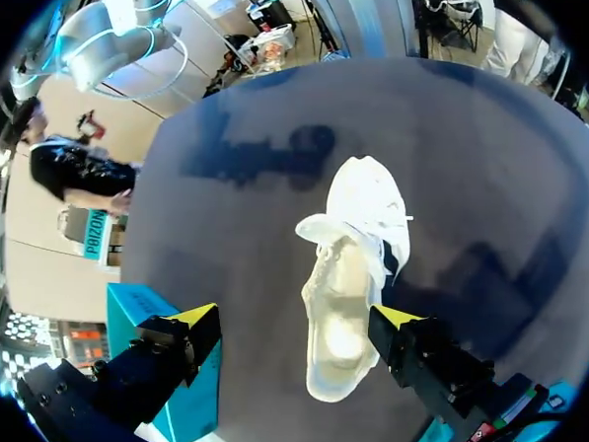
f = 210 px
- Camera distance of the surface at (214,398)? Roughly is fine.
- About 31 cm.
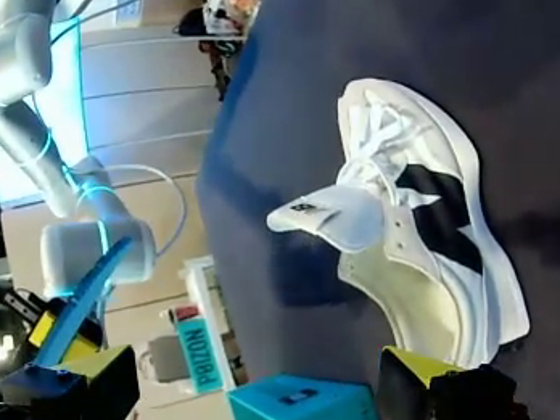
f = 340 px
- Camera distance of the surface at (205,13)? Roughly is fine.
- About 231 cm.
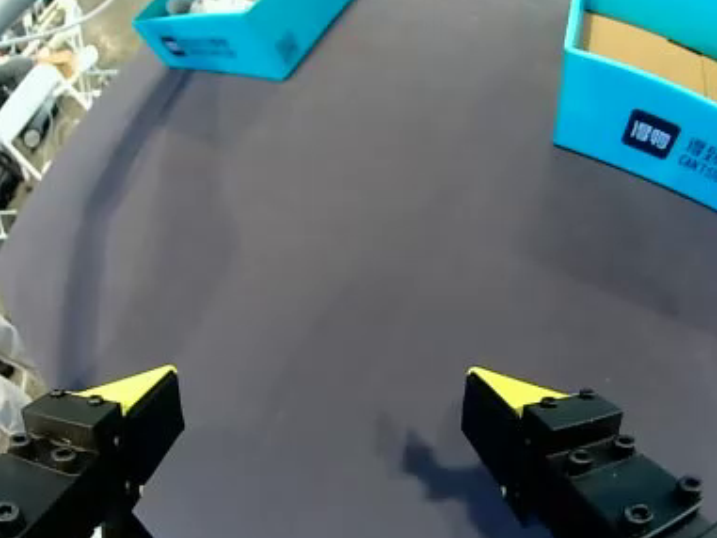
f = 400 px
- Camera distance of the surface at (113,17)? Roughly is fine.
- About 304 cm.
